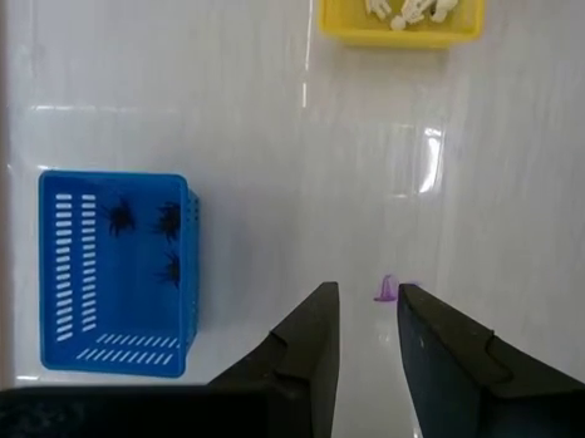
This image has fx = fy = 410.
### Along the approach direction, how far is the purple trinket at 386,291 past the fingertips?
~21.1 cm.

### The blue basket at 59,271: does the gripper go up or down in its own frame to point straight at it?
Down.

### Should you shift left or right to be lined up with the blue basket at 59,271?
Left.

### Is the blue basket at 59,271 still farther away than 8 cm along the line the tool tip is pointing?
Yes.

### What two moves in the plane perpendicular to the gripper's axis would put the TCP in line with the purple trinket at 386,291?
3.4 cm to the right and 11.2 cm down.

